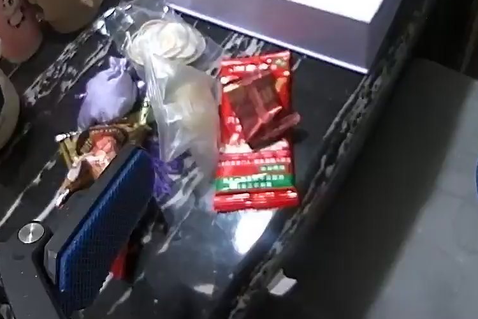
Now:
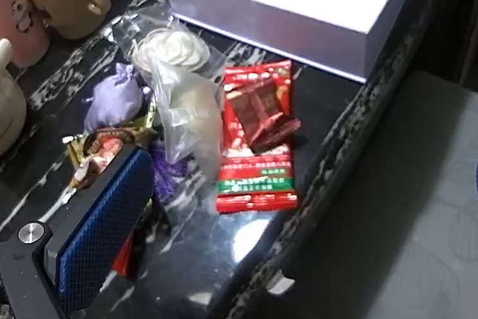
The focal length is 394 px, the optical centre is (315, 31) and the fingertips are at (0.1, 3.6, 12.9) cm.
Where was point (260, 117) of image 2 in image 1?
[258, 112]
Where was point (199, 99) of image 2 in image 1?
[194, 94]
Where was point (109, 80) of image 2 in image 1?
[102, 74]
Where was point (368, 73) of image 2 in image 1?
[369, 64]
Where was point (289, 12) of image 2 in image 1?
[287, 1]
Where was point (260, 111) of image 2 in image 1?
[258, 105]
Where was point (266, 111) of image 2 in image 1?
[264, 105]
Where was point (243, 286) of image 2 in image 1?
[243, 288]
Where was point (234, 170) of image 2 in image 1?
[232, 167]
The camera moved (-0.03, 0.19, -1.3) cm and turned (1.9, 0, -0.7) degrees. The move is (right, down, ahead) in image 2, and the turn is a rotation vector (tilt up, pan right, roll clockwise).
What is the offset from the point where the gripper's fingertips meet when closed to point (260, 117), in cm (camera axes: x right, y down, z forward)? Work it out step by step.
Match in image 1: (258, 112)
Lens distortion: small
With the camera's turn undone = (258, 112) rotated by (-1.9, 0, 0.7) degrees = (257, 125)
Parallax in y = 125 - 117 = 8 px, too small to triangulate
Depth by eye: about 28.7 cm
Right of the camera: about -4.2 cm
Down from the camera: about 6.4 cm
From the fingertips = (right, down, depth) - fingertips = (-4.2, 6.4, 28.7) - (0.1, 3.6, 12.9) = (-4.3, 2.8, 15.8) cm
Would closing now pinch that exact spot? no
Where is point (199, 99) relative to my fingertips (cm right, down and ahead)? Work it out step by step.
Match in image 1: (194, 94)
Lens distortion: small
With the camera's turn undone = (194, 94) rotated by (-1.9, 0, 0.7) degrees = (192, 106)
Parallax in x = 192 - 199 = -7 px, too small to triangulate
Depth by eye: about 28.2 cm
Right of the camera: about -8.7 cm
Down from the camera: about 5.1 cm
From the fingertips = (right, down, depth) - fingertips = (-8.7, 5.1, 28.2) - (0.1, 3.6, 12.9) = (-8.8, 1.5, 15.3) cm
Would closing now pinch that exact spot? no
